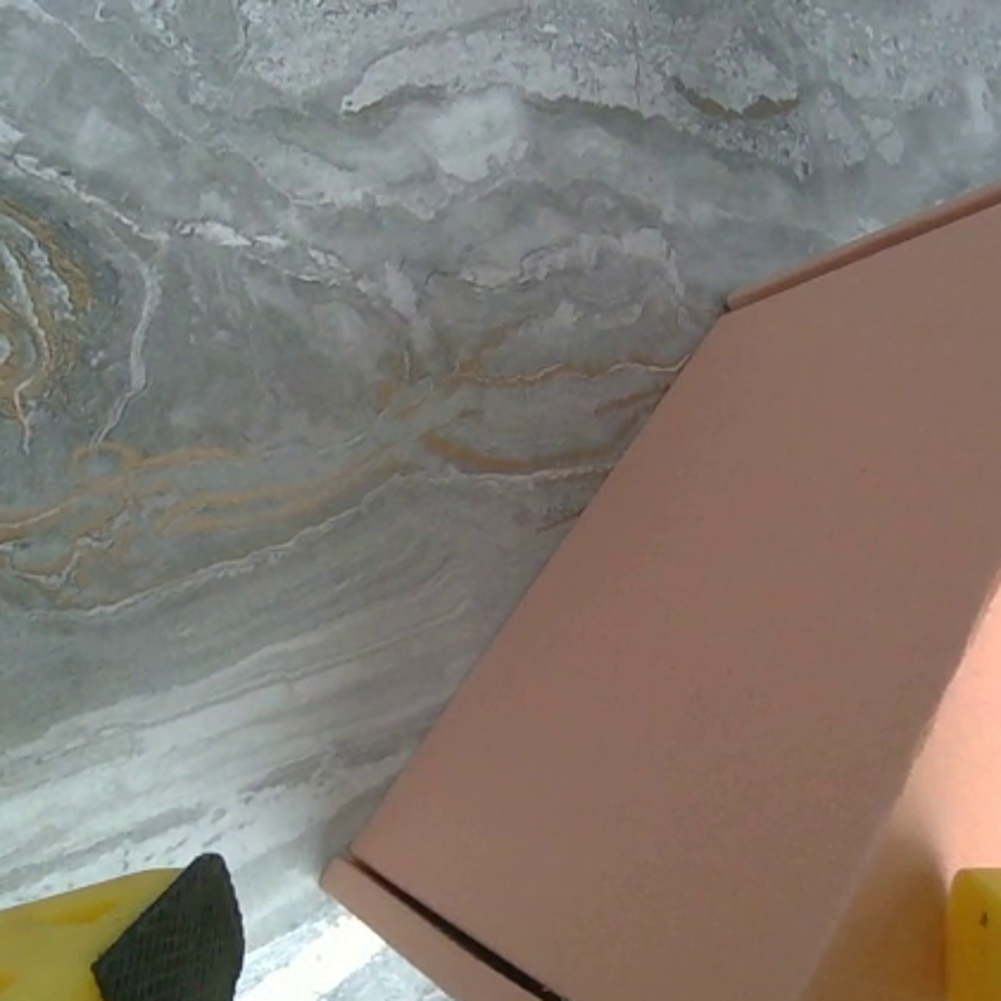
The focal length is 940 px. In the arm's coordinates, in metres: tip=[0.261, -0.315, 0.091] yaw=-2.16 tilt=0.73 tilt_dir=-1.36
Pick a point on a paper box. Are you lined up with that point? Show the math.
Paper box: pixel (866, 636)
Going straight down, the gripper lands at: (327, 794)
Offset right in the picture ≈ 0.036 m
Offset up in the picture ≈ 0.029 m
Picture right, in the arm's axes = (cos(yaw), sin(yaw)) = (cos(-2.16), sin(-2.16)) = (-0.556, -0.831)
Picture up, in the arm's axes = (-sin(yaw), cos(yaw)) = (0.831, -0.556)
Move = offset right * picture right + offset up * picture up = 0.036 * (-0.556, -0.831) + 0.029 * (0.831, -0.556) = (0.004, -0.046) m
Goal = tip + move = (0.261, -0.315) + (0.004, -0.046) = (0.265, -0.361) m
Length of the move = sqrt(0.004^2 + (-0.046)^2) = 0.046 m
Lined up (within 0.02 m)? 0.046 >= 0.02, so no
